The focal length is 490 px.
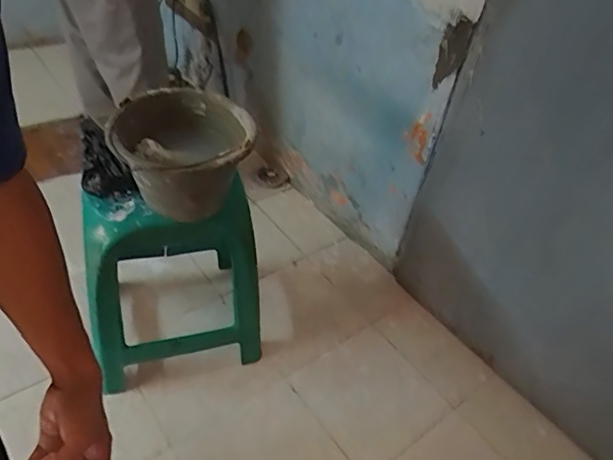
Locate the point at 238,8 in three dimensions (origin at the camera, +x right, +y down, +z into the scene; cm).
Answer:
(-23.3, -75.8, 168.9)

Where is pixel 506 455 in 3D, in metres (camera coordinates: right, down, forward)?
(0.462, 0.520, 1.139)

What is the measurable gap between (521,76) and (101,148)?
755 mm

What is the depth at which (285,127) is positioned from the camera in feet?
5.499

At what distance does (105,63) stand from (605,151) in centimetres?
118.3

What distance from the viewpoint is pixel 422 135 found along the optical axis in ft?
4.051

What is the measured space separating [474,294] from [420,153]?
0.422 metres

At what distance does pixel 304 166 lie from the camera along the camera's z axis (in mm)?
1655

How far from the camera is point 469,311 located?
4.556ft

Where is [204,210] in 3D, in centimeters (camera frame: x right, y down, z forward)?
(-18.6, -3.5, 90.0)

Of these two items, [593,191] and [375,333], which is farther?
[375,333]

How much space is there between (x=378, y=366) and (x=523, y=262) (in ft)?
1.477

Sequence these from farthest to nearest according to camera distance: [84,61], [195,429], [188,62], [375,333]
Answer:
[188,62] > [84,61] > [375,333] > [195,429]

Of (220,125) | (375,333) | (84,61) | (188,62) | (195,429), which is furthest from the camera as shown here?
(188,62)

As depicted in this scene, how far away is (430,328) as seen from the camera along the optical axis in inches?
53.38

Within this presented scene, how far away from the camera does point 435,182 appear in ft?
4.151

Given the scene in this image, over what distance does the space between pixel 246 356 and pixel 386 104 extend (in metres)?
0.744

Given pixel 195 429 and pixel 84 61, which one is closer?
pixel 195 429

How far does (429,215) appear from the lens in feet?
4.396

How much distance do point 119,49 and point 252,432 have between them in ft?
3.305

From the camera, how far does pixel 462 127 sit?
1.109 meters

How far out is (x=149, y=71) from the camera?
1361mm
